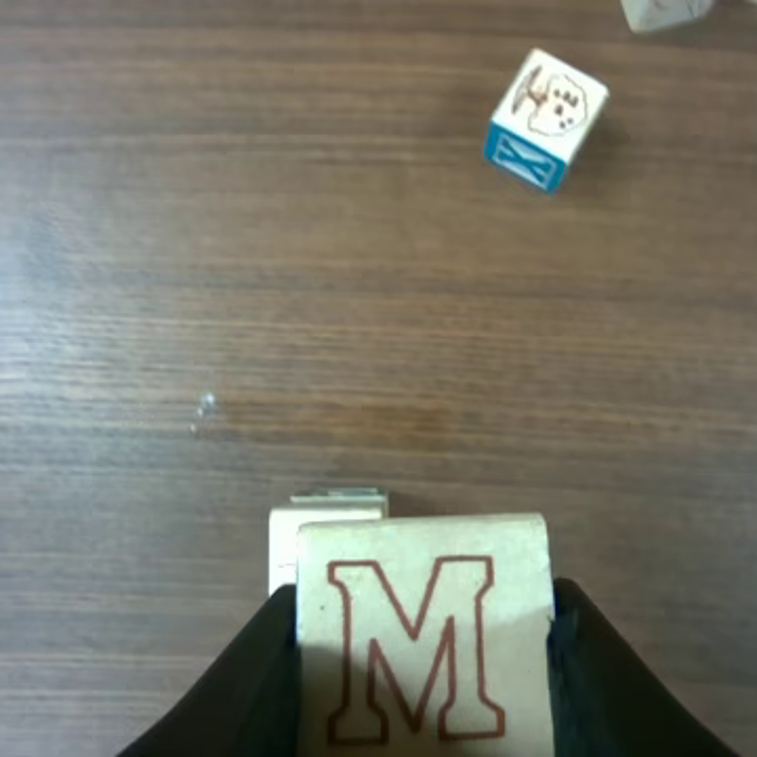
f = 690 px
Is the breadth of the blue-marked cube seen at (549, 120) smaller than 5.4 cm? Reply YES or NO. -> YES.
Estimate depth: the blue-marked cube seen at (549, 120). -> 0.225 m.
